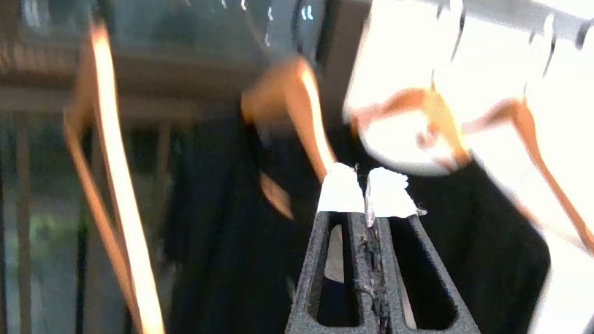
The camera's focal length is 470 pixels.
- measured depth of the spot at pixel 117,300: 109.9 centimetres
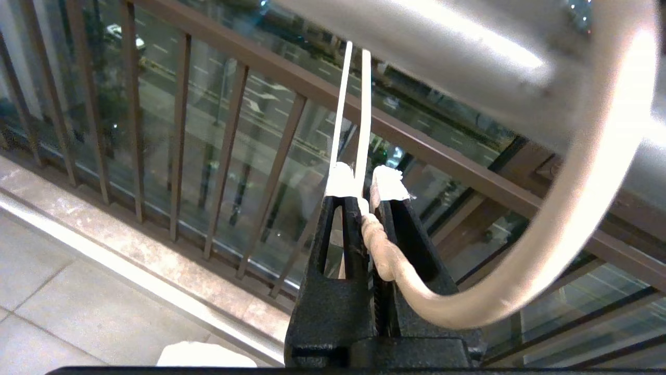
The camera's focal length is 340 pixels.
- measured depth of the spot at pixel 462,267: 76.0 centimetres
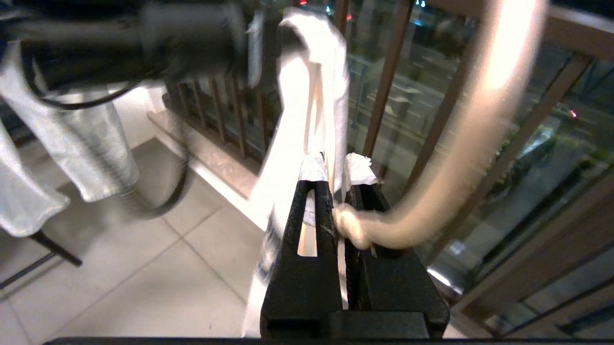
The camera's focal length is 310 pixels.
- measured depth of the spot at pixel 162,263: 132.8 centimetres
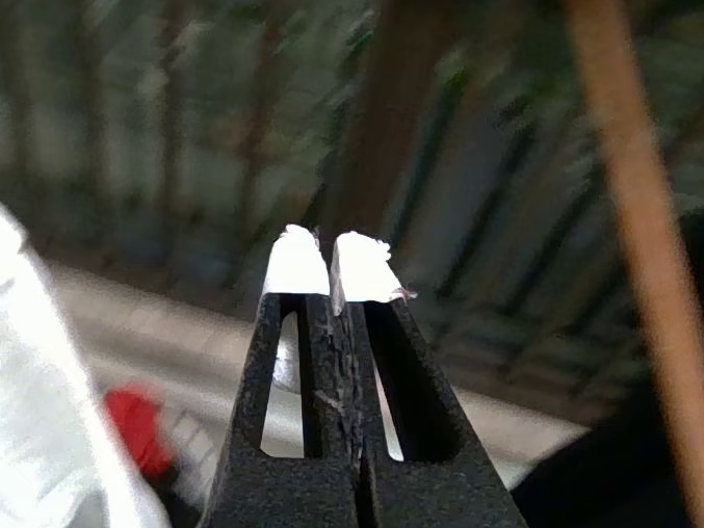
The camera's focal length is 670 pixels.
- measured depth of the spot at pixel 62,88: 96.7 centimetres
